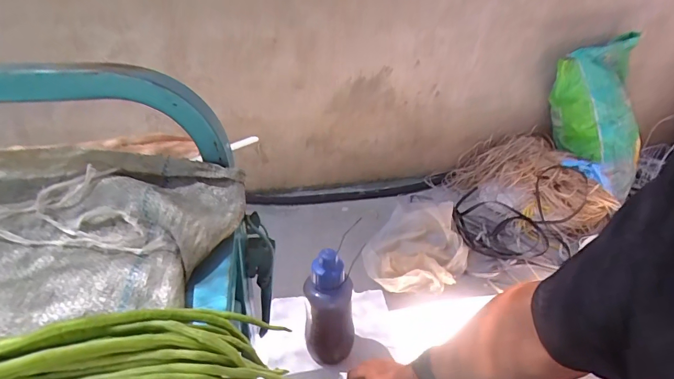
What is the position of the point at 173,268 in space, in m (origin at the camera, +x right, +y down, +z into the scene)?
(-0.134, 0.065, 0.336)

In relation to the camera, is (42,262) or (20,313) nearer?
(20,313)

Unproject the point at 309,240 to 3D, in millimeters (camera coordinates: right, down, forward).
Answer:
(-125, 232, 1856)

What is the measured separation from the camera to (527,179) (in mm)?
1959

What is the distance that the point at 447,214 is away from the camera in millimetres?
1728

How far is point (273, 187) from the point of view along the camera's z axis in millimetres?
2210

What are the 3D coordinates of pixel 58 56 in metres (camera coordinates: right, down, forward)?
(-0.954, -0.456, 1.400)

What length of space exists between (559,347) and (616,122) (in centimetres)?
205.3

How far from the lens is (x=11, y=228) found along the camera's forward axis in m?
0.378

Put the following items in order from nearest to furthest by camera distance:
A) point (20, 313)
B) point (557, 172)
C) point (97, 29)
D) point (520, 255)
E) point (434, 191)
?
point (20, 313) → point (97, 29) → point (520, 255) → point (557, 172) → point (434, 191)

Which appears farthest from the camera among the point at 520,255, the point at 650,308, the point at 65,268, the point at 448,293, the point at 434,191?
the point at 434,191

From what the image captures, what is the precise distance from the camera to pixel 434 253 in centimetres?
165.7

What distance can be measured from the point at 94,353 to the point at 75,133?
70.80 inches

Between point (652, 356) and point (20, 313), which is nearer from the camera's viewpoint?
point (652, 356)

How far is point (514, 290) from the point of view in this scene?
40.3cm

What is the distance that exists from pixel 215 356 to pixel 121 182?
22.7cm

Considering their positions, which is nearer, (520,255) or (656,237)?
(656,237)

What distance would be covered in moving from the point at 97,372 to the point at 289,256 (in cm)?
150.6

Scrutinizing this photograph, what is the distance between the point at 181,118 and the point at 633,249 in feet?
1.320

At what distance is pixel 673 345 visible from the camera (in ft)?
0.783

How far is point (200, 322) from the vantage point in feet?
0.958

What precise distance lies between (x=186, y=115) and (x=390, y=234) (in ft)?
4.532

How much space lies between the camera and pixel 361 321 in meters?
0.840
